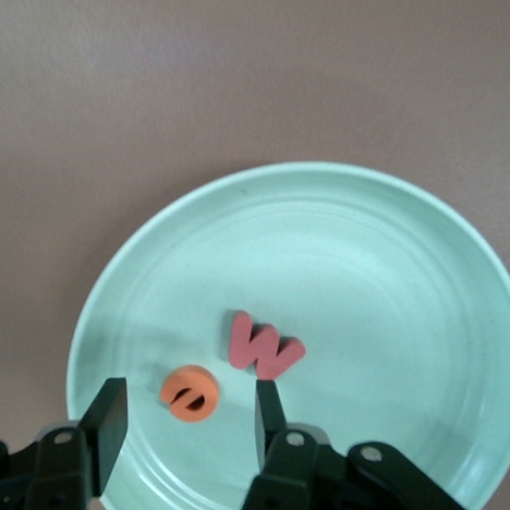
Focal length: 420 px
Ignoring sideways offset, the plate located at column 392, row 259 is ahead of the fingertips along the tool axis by 0.031 meters.
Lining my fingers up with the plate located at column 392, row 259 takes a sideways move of 0.089 meters to the right.
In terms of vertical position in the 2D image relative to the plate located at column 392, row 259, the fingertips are further down.
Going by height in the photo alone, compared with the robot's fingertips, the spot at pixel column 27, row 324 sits higher.
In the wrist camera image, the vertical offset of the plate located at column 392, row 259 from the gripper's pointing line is 0.052 meters up.
